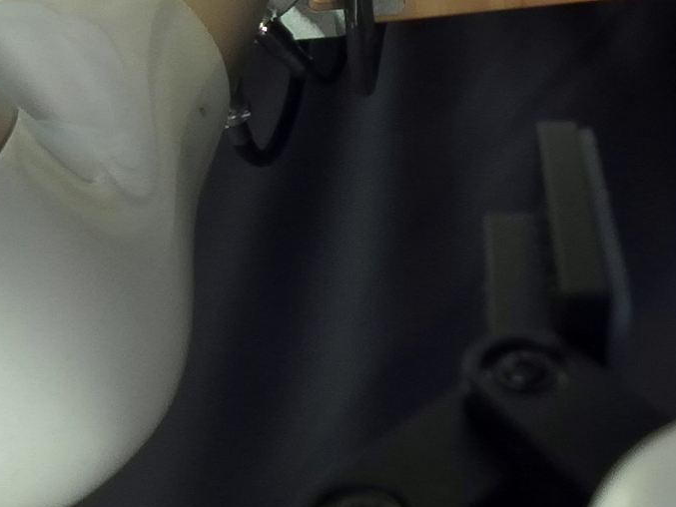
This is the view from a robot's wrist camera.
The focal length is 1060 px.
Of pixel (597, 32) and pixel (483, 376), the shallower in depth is pixel (483, 376).
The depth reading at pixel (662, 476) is seven centimetres.
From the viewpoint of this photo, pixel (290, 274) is seventy-four centimetres away.
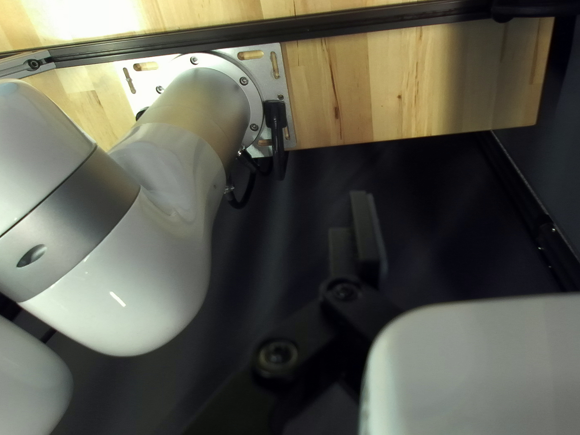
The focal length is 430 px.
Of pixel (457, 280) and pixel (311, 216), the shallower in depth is pixel (457, 280).
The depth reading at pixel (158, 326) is twenty-eight centimetres.
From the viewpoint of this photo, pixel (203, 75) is forty-three centimetres away.
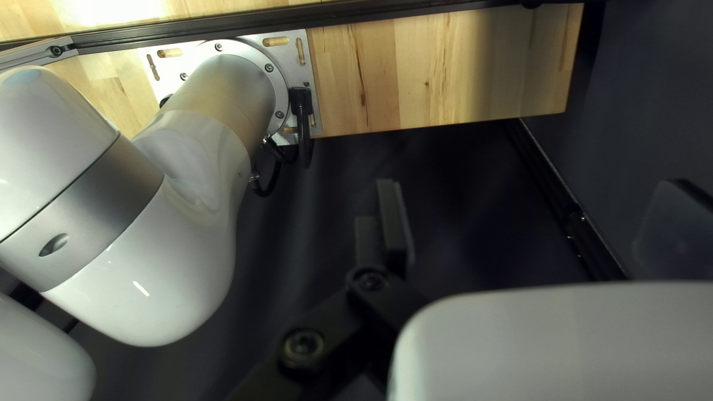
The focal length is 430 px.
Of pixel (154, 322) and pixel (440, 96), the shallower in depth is pixel (154, 322).
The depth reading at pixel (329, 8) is forty-four centimetres.
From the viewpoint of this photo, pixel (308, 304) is sixty-two centimetres away.
